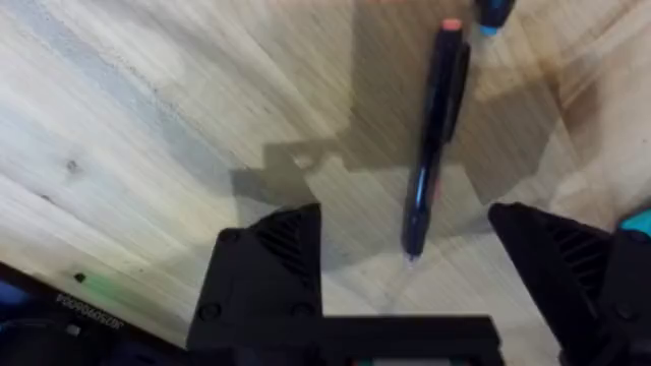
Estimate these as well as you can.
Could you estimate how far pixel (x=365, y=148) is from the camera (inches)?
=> roughly 7.3 inches
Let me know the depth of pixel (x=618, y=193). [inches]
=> roughly 8.5 inches
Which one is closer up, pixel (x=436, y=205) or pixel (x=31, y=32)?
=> pixel (x=31, y=32)
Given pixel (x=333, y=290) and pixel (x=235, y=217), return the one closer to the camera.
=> pixel (x=235, y=217)
